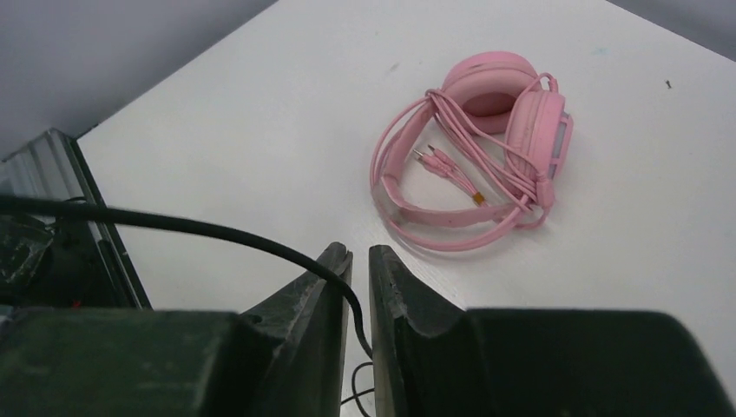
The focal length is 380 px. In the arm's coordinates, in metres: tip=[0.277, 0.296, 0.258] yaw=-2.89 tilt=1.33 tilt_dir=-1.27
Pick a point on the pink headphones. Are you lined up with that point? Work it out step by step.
Pink headphones: at (491, 99)
Spot straight below the gripper: (410, 334)
Offset right in the picture ≈ 0.101 m
Offset up in the picture ≈ 0.223 m
Picture right, in the arm's axes = (cos(yaw), sin(yaw)) = (cos(-2.89), sin(-2.89)) = (-0.969, -0.249)
Picture up, in the arm's axes = (-sin(yaw), cos(yaw)) = (0.249, -0.969)
Move = offset right · picture right + offset up · picture up = 0.101 · (-0.969, -0.249) + 0.223 · (0.249, -0.969) = (-0.042, -0.241) m
Goal = tip + move = (0.277, 0.296) + (-0.042, -0.241) = (0.235, 0.055) m
Length of the move = √((-0.042)² + (-0.241)²) = 0.245 m
Lined up (within 0.02 m)? 0.245 ≥ 0.02, so no
